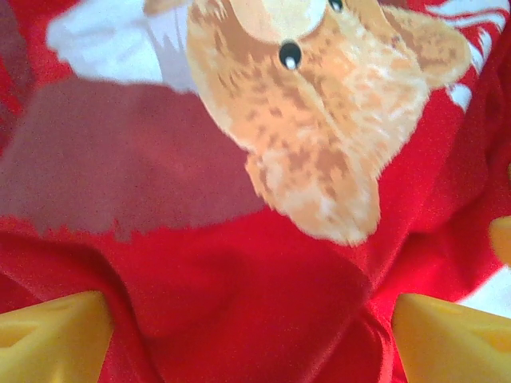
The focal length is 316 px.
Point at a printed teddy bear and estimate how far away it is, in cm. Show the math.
Position in the image: (319, 120)
Endpoints: (188, 21), (403, 144)
Size in pixels = √((403 - 188)² + (144 - 21)²) = 248 px
Real size ≈ 9.1 cm
Distance from the camera = focal length · real size / size in pixels = 316 · 9.1 / 248 = 11.6 cm
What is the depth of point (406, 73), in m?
0.130
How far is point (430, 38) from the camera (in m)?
0.139
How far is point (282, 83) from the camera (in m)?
0.111
